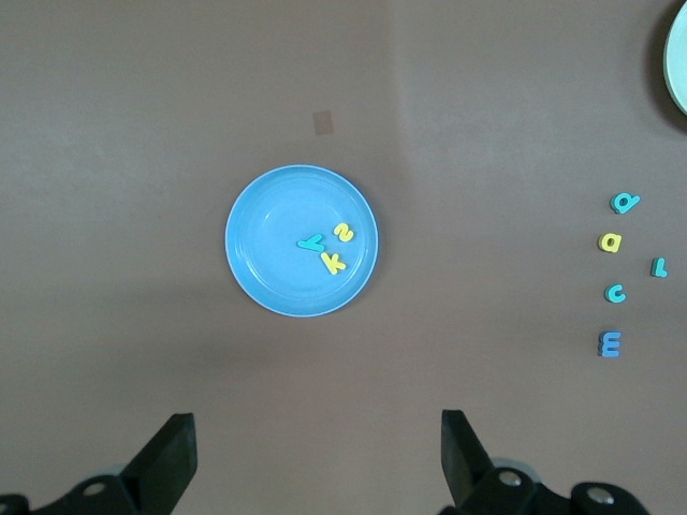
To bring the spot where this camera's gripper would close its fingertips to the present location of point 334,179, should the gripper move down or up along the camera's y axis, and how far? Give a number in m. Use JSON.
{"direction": "up", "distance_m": 0.168}

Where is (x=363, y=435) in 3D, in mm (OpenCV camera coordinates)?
(24, 251, 601)

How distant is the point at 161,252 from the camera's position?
0.56 meters

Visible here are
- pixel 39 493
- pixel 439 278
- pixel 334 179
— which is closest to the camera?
pixel 334 179

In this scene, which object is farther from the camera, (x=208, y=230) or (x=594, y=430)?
(x=594, y=430)

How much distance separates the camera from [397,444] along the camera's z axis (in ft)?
1.98

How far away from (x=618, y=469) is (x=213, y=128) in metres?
0.76

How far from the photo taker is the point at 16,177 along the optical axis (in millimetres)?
549

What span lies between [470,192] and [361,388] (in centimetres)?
31.2

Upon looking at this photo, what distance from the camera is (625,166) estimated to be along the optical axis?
55.2 centimetres

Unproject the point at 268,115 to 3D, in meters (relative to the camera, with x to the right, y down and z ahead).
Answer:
(-0.102, -0.191, 0.540)

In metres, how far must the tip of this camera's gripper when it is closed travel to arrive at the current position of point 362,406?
0.46

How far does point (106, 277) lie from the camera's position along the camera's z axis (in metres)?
0.57

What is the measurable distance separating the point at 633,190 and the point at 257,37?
0.54 m

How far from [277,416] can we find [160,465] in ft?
1.65

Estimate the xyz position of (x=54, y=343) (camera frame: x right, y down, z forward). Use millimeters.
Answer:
(-412, 115, 580)

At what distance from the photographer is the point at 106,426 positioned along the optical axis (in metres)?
0.60

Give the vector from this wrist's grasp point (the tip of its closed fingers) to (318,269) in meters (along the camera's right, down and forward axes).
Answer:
(-0.028, -0.052, 0.400)

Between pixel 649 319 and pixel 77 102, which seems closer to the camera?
pixel 77 102

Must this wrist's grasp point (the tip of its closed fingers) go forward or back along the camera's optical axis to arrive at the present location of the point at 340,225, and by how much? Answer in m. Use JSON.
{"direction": "forward", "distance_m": 0.390}

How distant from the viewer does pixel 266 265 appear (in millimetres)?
562

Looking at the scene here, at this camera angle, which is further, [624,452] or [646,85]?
[624,452]

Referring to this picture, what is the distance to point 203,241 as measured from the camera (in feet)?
1.84

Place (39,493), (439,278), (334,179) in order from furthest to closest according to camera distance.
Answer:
(39,493) > (439,278) > (334,179)

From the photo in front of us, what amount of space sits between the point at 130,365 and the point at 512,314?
0.54 m

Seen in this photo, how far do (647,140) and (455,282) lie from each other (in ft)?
1.03

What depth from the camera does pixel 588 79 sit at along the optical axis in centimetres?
53.7
